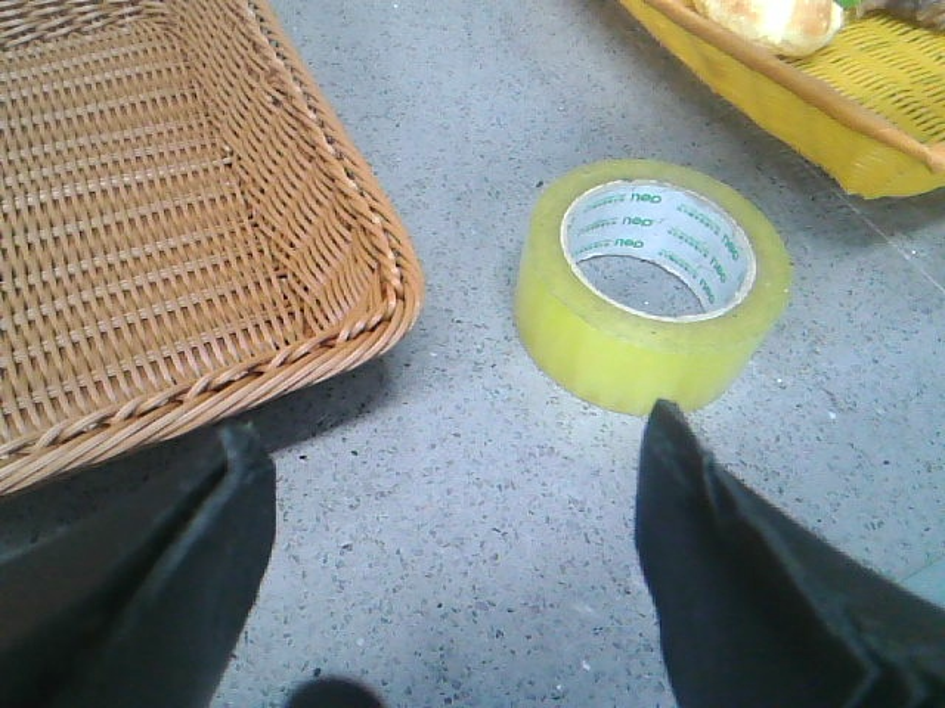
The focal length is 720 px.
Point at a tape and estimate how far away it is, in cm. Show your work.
Location: (625, 357)
Edge pixels: (522, 252), (770, 324)
Apparent size = √((770 - 522)² + (324 - 252)²) = 258 px
Actual size ≈ 10.2 cm
Distance = focal length × actual size / apparent size = 720 × 10.2 / 258 = 28.5 cm
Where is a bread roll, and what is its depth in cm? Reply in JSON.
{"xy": [792, 28], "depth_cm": 43.9}
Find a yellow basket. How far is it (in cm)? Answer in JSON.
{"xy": [858, 106], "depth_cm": 32.2}
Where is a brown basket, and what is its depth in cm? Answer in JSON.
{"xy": [208, 257], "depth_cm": 32.6}
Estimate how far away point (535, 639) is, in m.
0.251
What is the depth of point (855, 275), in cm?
37.0
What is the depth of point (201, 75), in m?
0.391
